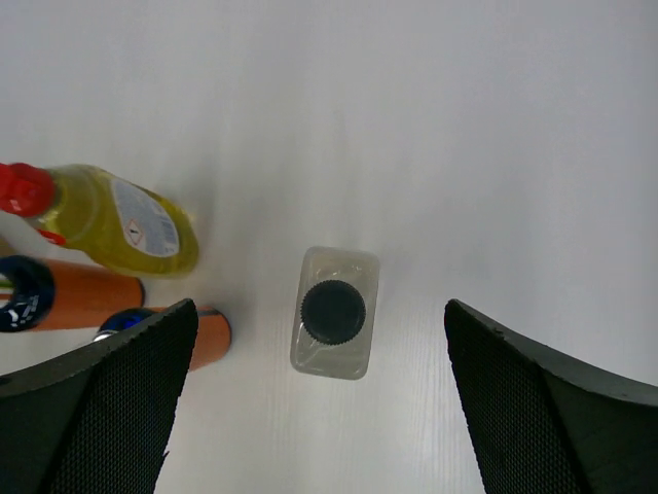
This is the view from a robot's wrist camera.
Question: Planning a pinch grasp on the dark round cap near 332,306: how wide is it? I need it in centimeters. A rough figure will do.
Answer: 3 cm.

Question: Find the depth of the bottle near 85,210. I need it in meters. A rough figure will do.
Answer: 0.25 m.

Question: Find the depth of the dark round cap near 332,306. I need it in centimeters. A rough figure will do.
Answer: 21 cm.

